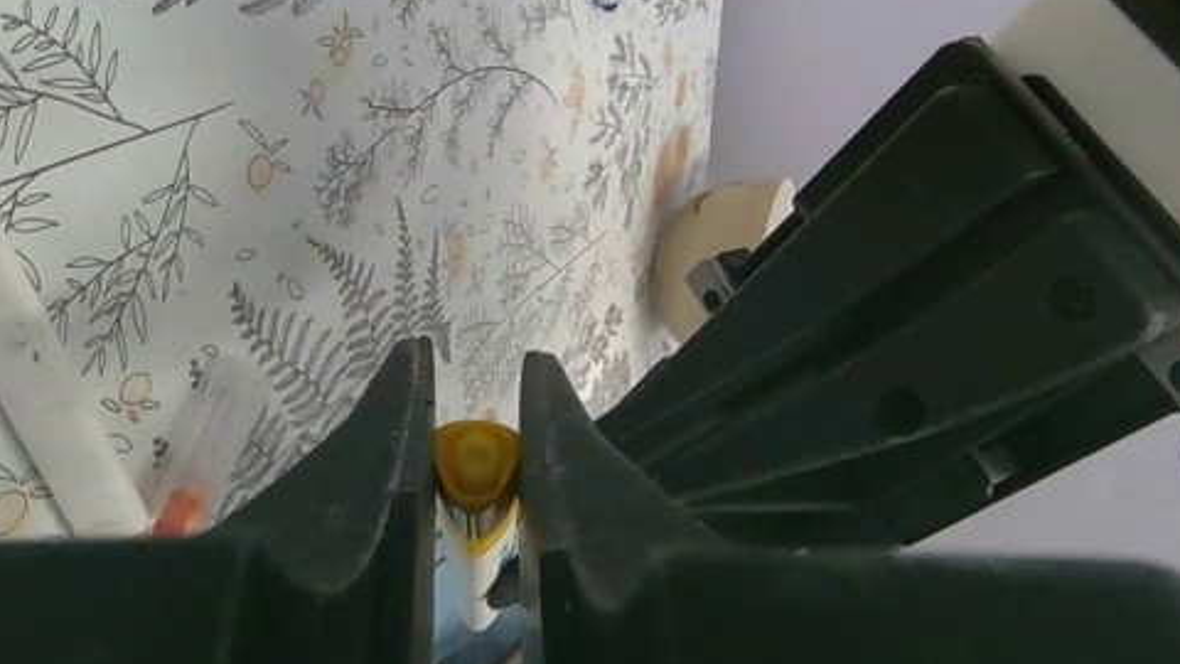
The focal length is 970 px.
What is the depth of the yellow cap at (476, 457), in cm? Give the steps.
Physical size ≈ 1.1 cm
Opposite edges: (476, 421), (476, 510)
Size in pixels = 510 − 421 = 89 px
Distance from the camera = focal length × physical size ÷ size in pixels = 970 × 1.1 ÷ 89 = 12.0 cm
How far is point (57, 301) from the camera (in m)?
0.17
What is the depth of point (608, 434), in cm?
18.0
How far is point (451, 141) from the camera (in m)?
0.30
